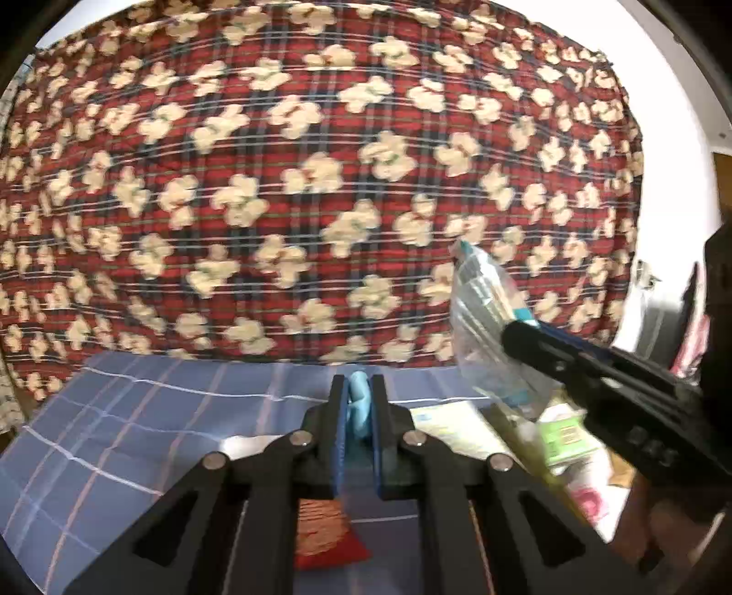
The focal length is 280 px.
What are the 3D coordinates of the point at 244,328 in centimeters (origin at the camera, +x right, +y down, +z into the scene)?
(-17.5, 2.4, 40.4)

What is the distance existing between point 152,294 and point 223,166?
22.7 cm

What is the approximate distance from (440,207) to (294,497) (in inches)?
16.03

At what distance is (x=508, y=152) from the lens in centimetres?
36.5

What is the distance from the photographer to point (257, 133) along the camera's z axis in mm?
300

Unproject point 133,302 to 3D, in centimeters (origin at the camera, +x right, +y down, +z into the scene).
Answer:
(-37.6, -1.7, 35.8)

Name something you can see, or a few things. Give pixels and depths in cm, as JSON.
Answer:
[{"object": "green packet", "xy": [565, 435], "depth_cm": 20.9}, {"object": "red embroidered pouch", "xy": [325, 540], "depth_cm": 15.2}, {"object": "red teddy-bear quilt", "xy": [320, 183], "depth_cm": 33.9}, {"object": "blue checked cloth", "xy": [137, 421], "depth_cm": 25.3}]

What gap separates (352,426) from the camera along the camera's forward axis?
100 mm

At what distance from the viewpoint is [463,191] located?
38.0cm

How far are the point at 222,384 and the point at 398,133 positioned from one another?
0.44 meters

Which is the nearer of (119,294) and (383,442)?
(383,442)

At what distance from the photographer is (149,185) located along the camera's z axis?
29.1 centimetres

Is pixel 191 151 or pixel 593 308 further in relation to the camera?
pixel 593 308

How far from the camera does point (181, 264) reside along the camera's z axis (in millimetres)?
345

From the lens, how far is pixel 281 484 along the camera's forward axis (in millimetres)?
60

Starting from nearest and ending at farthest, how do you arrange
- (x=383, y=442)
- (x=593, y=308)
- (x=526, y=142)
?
(x=383, y=442)
(x=526, y=142)
(x=593, y=308)

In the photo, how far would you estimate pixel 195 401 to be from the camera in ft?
1.06

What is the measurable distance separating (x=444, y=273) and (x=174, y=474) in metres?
0.45
